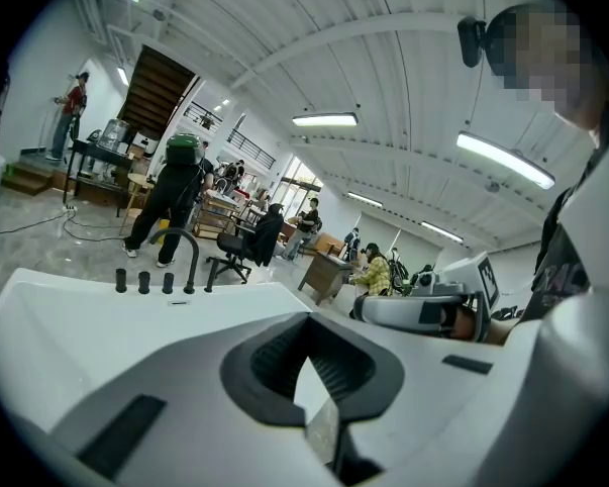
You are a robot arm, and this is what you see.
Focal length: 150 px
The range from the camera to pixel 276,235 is 1.71 m.
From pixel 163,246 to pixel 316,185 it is 3.76 m.
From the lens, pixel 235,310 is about 0.67 m away.
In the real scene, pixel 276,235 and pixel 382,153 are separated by 2.09 m, point to point.
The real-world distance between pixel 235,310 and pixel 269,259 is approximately 1.08 m.
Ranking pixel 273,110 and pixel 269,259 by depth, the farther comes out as pixel 273,110.
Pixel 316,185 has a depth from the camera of 4.09 m.
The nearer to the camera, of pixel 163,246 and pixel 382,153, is pixel 163,246.
